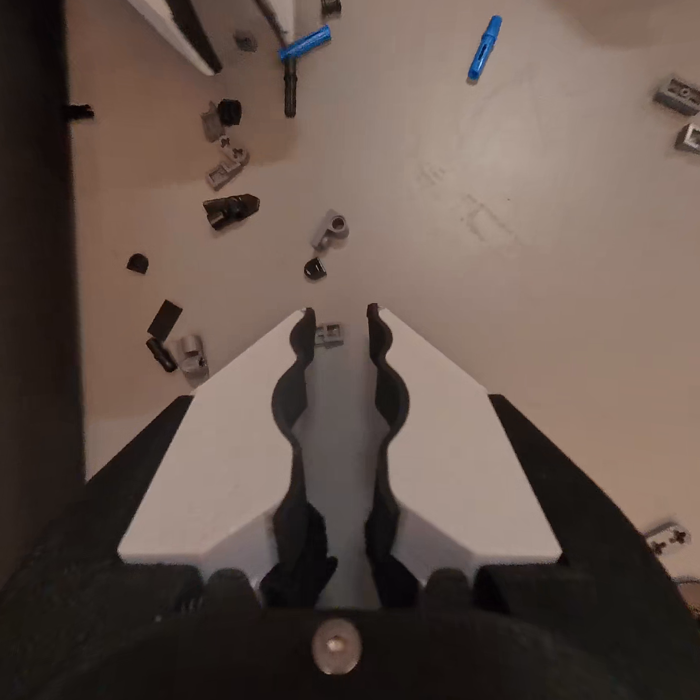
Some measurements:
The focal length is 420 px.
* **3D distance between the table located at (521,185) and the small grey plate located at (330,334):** 4 inches.
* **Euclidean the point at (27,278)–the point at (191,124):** 4 inches.
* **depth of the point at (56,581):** 2 inches.
